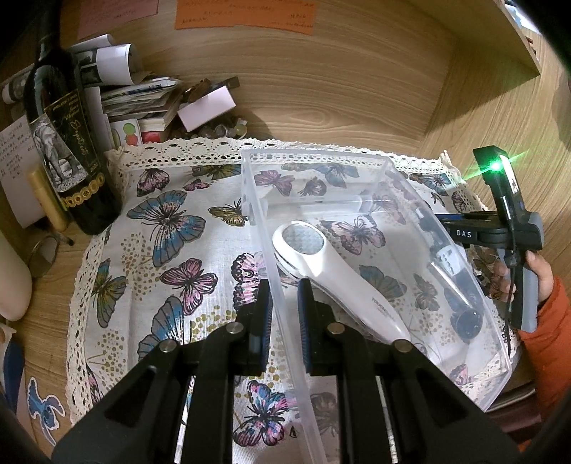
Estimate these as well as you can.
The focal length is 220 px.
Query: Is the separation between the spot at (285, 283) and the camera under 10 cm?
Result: no
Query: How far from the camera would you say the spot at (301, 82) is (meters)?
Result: 0.293 m
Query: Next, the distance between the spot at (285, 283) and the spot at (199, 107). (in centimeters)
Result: 22.9 cm
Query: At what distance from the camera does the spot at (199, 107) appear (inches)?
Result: 8.9 in
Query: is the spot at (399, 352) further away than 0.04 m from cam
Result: yes
